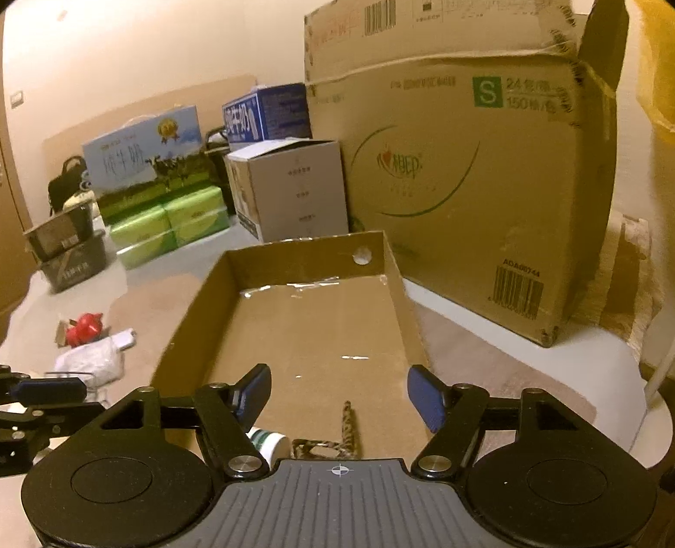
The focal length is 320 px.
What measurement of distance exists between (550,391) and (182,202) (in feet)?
2.26

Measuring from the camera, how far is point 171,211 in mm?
599

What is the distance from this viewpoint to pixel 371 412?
247mm

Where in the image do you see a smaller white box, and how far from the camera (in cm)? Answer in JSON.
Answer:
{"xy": [293, 188], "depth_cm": 40.7}

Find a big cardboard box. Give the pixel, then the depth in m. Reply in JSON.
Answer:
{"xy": [462, 166], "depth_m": 0.281}

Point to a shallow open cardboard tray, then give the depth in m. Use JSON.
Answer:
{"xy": [296, 253], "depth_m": 0.411}

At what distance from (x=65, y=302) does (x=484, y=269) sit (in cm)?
74.7

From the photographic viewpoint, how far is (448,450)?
0.06 metres

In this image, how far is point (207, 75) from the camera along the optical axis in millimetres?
1513

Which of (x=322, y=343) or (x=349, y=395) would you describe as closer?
(x=349, y=395)

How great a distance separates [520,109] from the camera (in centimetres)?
20.7

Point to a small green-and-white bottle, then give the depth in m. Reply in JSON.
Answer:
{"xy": [268, 444], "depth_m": 0.198}

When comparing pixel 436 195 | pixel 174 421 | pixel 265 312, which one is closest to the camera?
pixel 174 421

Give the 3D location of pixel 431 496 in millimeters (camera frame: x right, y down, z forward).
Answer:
(17, 39, 46)

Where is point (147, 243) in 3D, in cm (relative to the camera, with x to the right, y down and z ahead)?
(-39.1, -6.7, 58.6)

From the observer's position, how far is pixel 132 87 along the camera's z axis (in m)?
1.28

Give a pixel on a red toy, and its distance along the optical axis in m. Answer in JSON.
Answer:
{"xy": [82, 329], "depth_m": 0.349}

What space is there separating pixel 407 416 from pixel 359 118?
0.33 m

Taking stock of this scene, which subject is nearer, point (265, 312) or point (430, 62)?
point (430, 62)

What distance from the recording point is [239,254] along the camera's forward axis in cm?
41.0

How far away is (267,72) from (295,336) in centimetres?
178.5

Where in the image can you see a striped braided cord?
(347, 431)

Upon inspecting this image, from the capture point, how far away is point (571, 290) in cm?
25.5
